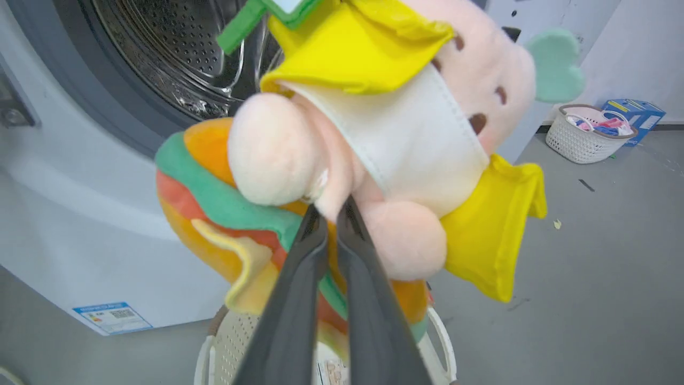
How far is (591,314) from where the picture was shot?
56.3cm

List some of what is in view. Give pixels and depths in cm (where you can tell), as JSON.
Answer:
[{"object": "plush laundry", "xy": [374, 133], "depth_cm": 9.4}, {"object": "blue box", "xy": [634, 113]}]

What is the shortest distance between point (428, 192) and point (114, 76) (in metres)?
0.252

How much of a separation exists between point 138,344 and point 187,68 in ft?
1.671

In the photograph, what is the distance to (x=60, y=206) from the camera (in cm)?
22.3

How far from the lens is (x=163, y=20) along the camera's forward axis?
0.450 metres

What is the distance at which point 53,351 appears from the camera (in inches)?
15.63

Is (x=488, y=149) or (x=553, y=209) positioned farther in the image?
(x=553, y=209)

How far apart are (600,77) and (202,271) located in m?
1.487

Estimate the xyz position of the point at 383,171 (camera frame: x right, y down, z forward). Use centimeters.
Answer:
(1.7, -0.5, 9.8)

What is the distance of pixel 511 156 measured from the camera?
1.097ft

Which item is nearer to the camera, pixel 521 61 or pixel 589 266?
pixel 521 61

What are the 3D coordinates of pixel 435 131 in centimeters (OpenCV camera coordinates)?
(3.5, -1.9, 9.4)

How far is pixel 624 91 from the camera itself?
1054 millimetres

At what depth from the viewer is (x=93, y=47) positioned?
185mm

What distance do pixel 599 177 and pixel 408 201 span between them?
131.7 centimetres

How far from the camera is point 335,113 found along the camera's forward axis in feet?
0.302
